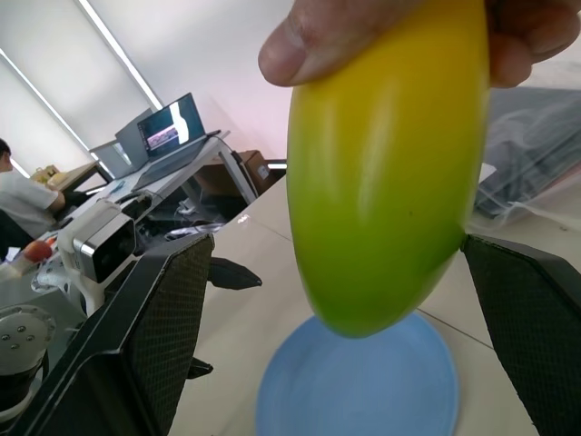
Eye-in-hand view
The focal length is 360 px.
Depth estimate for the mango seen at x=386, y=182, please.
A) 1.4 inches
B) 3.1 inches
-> B) 3.1 inches
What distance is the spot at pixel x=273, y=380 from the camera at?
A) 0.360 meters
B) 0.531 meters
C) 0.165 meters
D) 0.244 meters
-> A) 0.360 meters
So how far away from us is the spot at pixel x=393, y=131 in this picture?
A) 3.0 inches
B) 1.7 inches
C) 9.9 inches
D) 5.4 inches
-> A) 3.0 inches
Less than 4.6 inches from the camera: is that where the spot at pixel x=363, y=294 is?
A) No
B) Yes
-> B) Yes
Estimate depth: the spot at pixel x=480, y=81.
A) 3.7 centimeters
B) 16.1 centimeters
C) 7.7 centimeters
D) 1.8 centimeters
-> C) 7.7 centimeters
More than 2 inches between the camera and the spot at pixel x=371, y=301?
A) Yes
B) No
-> A) Yes
